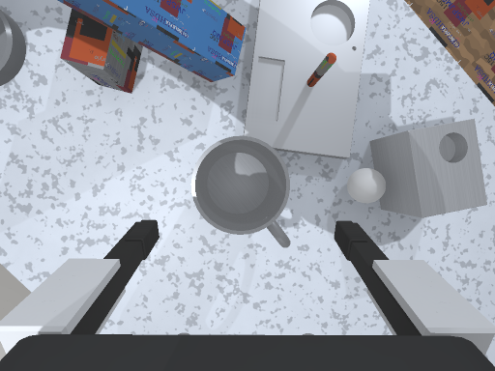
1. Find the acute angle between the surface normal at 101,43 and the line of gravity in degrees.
0
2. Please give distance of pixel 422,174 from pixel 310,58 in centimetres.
17
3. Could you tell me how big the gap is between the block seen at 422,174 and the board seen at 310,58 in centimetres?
3
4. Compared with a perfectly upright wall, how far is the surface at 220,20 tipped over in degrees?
53
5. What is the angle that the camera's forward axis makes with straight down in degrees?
4
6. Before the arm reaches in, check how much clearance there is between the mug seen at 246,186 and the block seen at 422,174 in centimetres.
13
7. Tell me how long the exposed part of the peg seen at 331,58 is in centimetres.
6
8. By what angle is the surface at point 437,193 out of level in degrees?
0
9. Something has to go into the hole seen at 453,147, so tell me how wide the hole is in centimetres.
3
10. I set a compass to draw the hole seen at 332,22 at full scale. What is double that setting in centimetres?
5
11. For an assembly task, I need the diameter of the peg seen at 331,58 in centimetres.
1
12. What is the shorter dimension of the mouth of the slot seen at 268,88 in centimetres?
3
